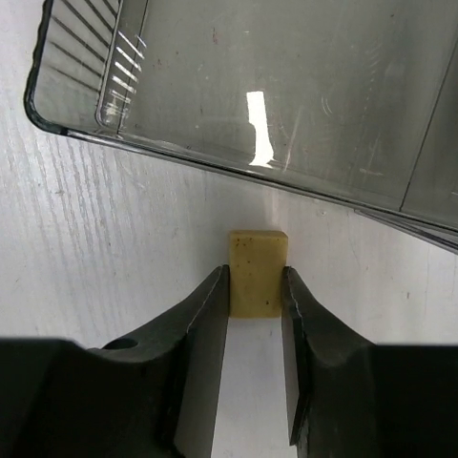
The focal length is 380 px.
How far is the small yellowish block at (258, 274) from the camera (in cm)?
14.4
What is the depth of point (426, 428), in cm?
3.0
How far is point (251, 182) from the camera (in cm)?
14.4
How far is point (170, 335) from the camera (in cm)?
8.0
